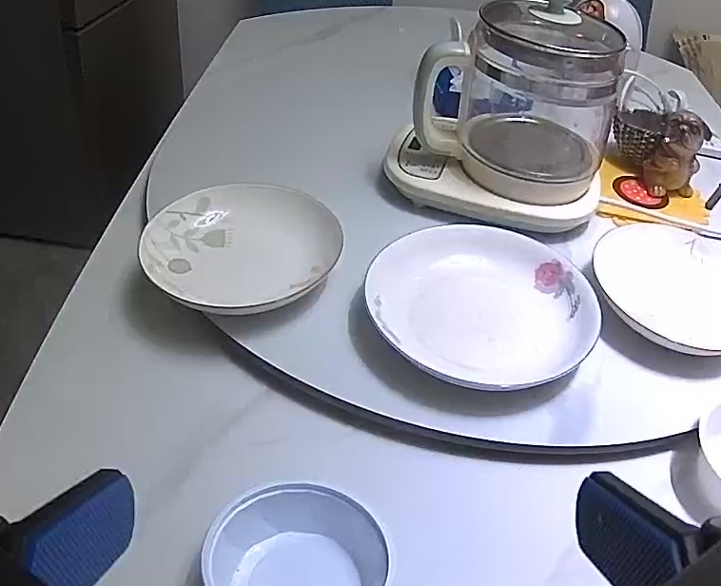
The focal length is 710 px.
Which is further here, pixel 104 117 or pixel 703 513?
pixel 104 117

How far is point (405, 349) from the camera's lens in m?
0.55

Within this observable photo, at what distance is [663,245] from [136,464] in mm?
546

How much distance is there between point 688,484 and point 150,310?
0.49 m

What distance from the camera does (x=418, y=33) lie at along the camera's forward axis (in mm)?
1213

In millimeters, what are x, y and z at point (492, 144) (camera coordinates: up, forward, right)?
(147, 688, 129)

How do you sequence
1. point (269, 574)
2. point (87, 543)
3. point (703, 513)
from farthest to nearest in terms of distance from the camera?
point (703, 513) → point (269, 574) → point (87, 543)

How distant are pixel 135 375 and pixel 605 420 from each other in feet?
1.27

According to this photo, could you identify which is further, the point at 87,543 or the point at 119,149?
the point at 119,149

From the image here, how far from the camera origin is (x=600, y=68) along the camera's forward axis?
2.039ft

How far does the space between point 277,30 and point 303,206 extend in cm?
64.8

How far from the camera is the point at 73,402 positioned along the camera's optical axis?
55.4cm

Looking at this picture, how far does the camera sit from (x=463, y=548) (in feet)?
1.55

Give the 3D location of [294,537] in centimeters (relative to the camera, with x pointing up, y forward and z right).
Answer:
(-16.9, 47.6, -4.6)

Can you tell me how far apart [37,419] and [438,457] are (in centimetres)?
32.4

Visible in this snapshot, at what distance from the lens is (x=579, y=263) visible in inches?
27.37

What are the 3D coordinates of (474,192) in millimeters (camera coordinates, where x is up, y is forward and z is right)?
(102, 715, 115)

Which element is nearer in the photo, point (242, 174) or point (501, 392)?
point (501, 392)

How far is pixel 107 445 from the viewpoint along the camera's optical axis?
1.719 feet

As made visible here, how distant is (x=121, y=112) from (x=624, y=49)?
4.791 feet

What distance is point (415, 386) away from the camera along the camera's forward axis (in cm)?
56.2

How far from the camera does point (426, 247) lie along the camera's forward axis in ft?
2.13

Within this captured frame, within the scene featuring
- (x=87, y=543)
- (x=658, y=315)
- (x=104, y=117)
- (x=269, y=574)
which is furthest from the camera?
(x=104, y=117)
